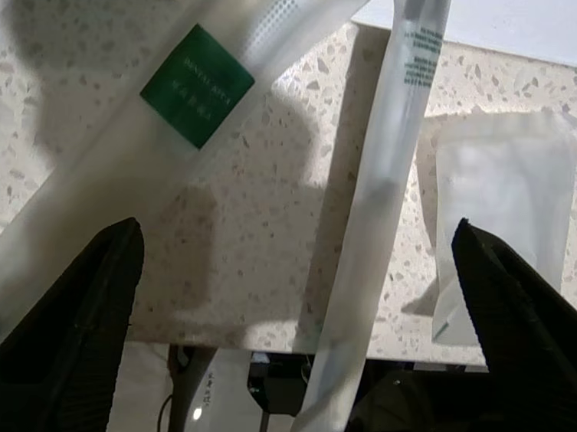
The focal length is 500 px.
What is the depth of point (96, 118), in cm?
16.6
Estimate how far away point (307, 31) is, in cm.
16.1
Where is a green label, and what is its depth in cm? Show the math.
Position in the image: (198, 87)
Endpoints: (167, 122), (227, 51)
Size in the image = sqrt((227 - 167)**2 + (122 - 51)**2) = 93 px
Physical size ~ 2.9 cm
Depth = focal length * physical size / size in the image = 500 * 2.9 / 93 = 15.6 cm
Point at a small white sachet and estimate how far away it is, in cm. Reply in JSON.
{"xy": [503, 202], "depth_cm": 17.5}
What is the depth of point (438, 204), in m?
0.18
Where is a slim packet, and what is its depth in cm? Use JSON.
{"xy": [381, 210], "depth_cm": 16.9}
